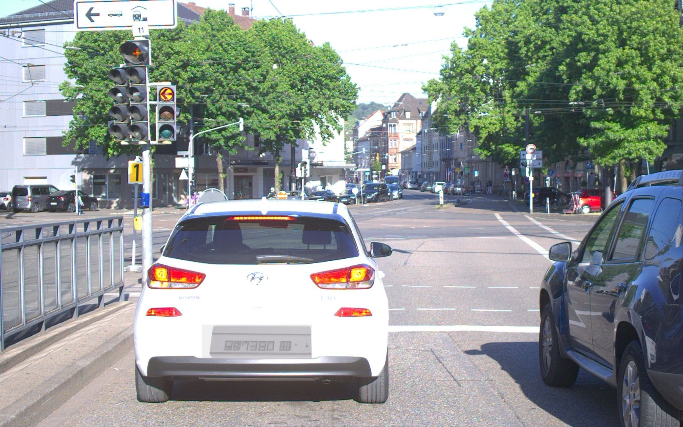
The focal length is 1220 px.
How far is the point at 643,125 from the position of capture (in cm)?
6740

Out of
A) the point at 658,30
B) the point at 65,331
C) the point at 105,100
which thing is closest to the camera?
the point at 65,331

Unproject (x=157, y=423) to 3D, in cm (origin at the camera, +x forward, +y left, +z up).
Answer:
(812, 121, -142)

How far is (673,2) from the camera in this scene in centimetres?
6754

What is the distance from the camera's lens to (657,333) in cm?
651

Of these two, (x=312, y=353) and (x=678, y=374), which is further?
(x=312, y=353)

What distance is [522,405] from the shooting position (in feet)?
28.8

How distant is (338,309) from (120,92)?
240ft

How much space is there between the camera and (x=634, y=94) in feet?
211

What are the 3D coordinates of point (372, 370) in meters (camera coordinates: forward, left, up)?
(8.04, -0.22, -1.06)

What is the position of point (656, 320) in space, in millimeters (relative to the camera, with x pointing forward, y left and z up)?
(6606, -1720, -598)

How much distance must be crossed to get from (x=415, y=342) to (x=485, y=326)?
1.69 metres

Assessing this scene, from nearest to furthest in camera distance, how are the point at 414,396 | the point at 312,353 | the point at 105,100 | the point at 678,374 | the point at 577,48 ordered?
the point at 678,374 → the point at 312,353 → the point at 414,396 → the point at 577,48 → the point at 105,100

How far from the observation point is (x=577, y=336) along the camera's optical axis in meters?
9.18

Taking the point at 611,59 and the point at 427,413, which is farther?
the point at 611,59

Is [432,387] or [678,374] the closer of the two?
[678,374]

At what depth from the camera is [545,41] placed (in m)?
76.2

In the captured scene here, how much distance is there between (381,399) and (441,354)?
10.5 ft

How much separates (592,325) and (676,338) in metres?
2.00

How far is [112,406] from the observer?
8772 millimetres

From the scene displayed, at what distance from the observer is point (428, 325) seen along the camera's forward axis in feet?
46.0

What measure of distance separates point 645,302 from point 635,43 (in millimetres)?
63078

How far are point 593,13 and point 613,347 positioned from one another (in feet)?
219
